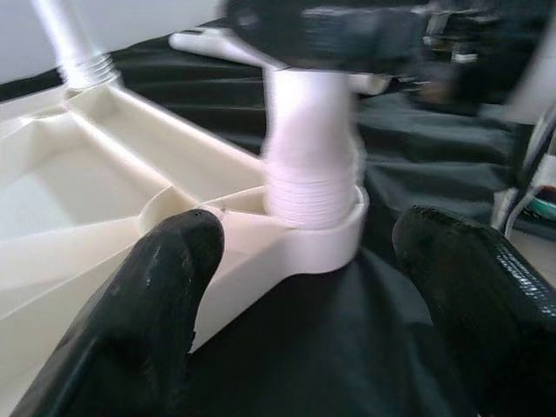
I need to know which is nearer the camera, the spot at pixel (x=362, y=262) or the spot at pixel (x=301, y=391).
the spot at pixel (x=301, y=391)
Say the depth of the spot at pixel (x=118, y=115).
approximately 302 mm
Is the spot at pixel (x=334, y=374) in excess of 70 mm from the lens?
yes
